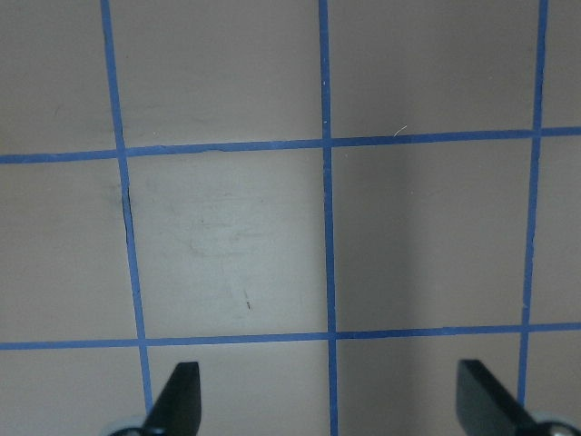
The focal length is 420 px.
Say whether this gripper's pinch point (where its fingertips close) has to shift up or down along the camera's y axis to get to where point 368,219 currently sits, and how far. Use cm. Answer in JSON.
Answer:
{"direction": "up", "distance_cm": 5.6}

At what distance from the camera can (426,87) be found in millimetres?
484

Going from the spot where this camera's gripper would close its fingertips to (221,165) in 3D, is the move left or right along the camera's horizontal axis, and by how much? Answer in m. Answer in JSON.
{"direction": "left", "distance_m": 0.098}

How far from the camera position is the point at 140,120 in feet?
1.622

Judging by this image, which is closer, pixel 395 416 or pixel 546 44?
pixel 546 44

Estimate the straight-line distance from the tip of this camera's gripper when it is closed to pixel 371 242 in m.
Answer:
0.359

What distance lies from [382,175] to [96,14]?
1.241 feet

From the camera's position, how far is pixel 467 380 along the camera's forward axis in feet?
0.450

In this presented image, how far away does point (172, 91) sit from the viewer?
0.489m

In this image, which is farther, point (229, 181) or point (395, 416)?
point (395, 416)

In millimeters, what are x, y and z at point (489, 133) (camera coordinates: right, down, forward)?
(228, -97, 490)

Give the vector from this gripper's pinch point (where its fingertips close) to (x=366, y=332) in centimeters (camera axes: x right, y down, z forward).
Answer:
(7.8, 8.6, 36.4)

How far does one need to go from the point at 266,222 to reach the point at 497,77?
0.317 m

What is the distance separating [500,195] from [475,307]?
0.459 feet

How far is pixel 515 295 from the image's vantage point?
20.28 inches

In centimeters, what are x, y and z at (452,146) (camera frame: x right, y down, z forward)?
(18.5, -8.3, 49.2)

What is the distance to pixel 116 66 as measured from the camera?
19.15 inches

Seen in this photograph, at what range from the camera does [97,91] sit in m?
0.491

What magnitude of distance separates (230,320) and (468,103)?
38.6 cm

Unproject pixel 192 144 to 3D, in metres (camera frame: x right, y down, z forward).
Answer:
(-0.121, -0.086, 0.497)

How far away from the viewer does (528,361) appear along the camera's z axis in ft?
1.726

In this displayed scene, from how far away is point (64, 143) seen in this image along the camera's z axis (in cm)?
49.9

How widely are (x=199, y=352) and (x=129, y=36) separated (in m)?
0.389

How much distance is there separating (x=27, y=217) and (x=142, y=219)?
142 mm
